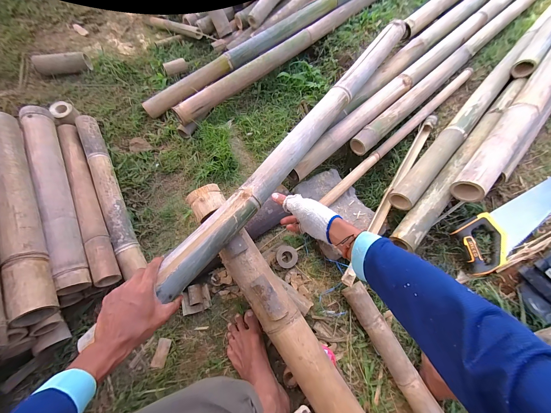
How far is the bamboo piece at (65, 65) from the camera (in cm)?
93.7
